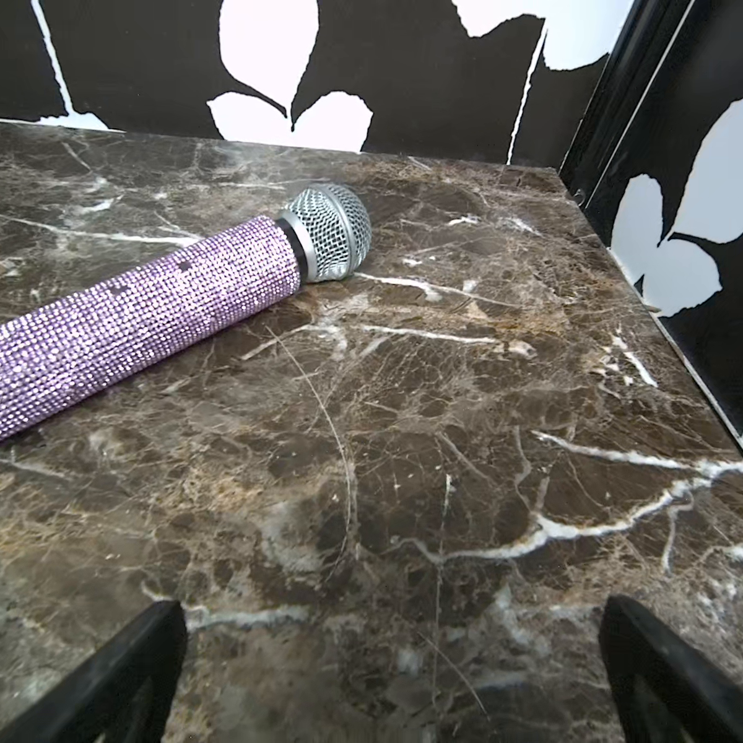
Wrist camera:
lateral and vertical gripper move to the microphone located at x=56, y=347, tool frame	0.134 metres to the left / 0.025 metres up
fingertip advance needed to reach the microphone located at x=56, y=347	0.092 metres
